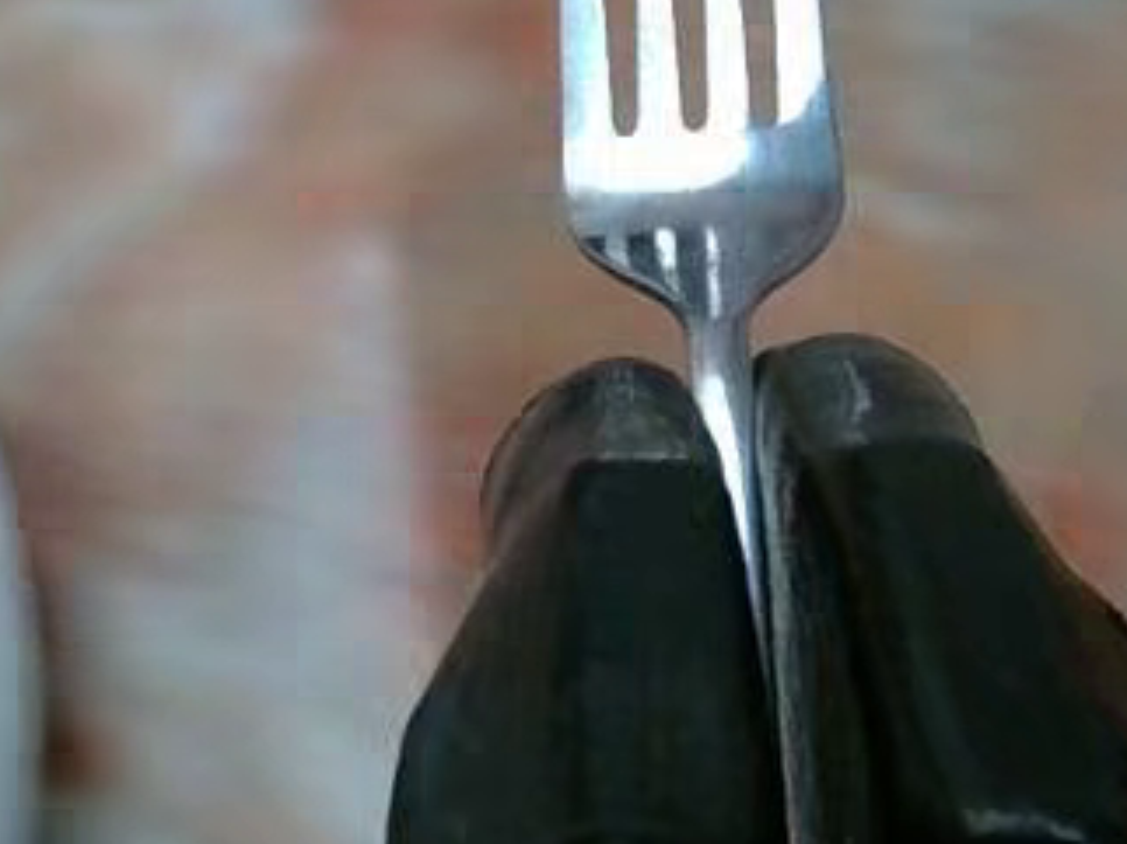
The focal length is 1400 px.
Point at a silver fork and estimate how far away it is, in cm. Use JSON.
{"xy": [712, 211], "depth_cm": 11.7}
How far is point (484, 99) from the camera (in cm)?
23.6
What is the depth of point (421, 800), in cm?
6.4
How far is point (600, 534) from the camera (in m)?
0.071
